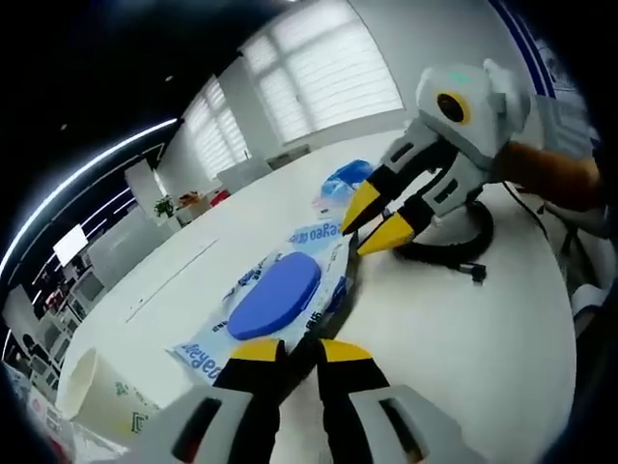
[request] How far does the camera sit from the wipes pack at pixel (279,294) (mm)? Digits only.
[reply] 169
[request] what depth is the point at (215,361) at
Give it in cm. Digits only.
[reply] 12.5
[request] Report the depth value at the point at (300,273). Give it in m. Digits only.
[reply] 0.181
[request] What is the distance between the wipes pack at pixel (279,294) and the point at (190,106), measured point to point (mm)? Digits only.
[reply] 4630
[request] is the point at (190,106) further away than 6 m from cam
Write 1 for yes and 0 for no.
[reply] 0
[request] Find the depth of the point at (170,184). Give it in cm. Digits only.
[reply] 509.2
